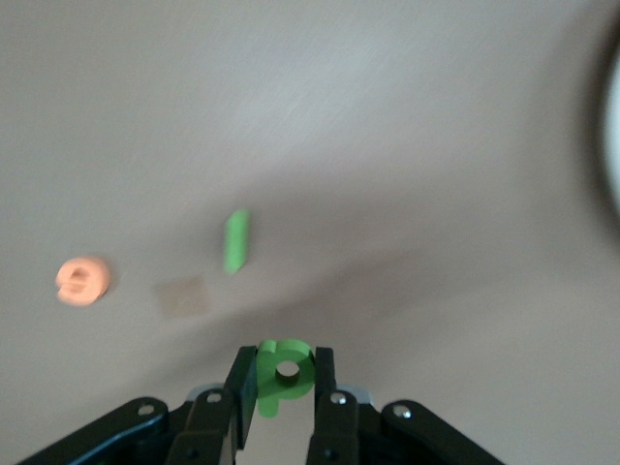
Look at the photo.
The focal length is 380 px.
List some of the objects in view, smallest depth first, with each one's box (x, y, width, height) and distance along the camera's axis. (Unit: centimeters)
green plastic stick: [257, 339, 58, 79], 14.8 cm
green plastic stick: [224, 209, 26, 66], 20.1 cm

